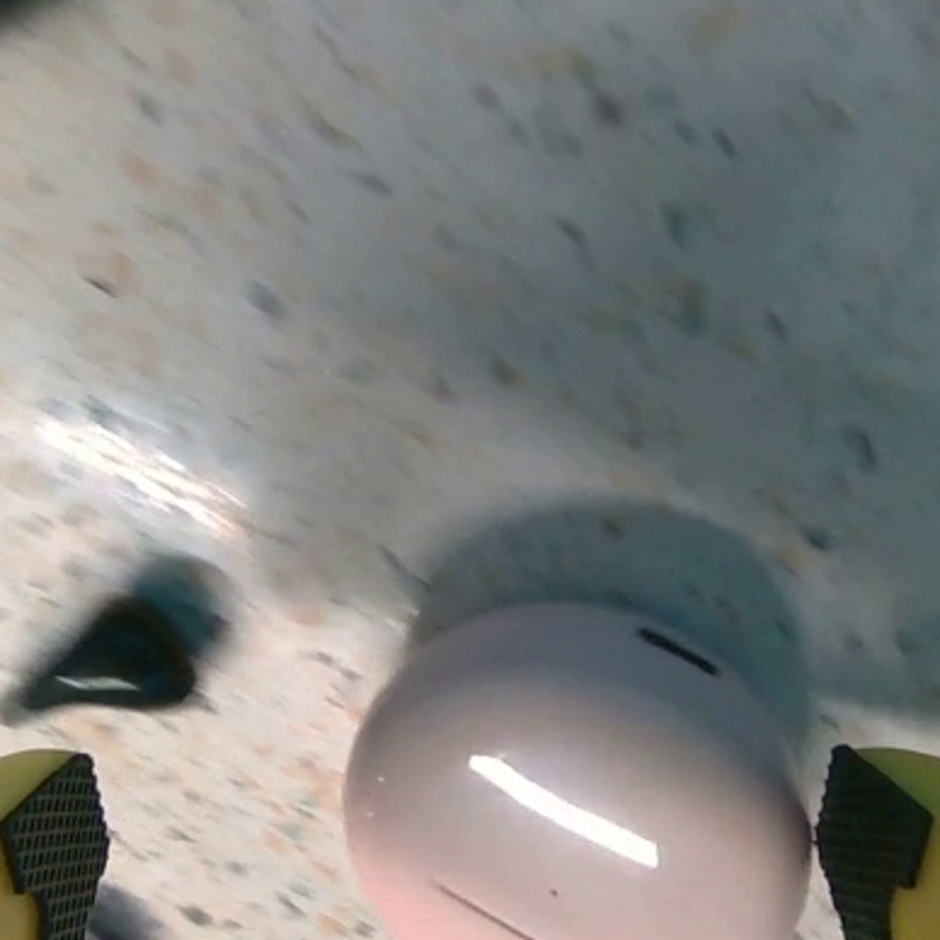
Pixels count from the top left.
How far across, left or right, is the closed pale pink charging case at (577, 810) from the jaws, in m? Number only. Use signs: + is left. -0.012
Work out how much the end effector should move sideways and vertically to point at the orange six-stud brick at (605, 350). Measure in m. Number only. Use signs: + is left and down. not in this picture
